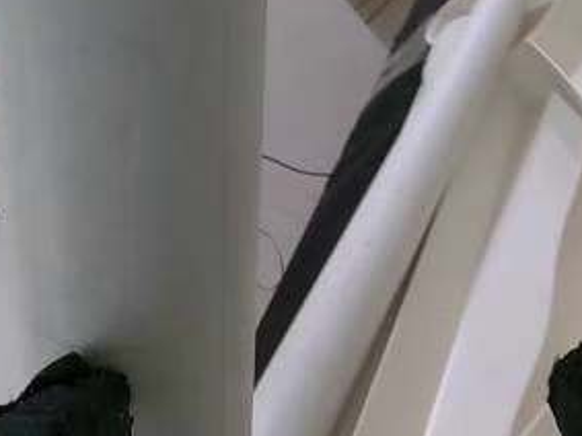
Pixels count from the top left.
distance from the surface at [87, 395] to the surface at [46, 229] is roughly 2.1 cm
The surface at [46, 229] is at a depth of 9.6 cm.
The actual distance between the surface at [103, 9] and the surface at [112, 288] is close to 3.1 cm.
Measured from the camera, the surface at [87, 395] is 8.8 cm away.
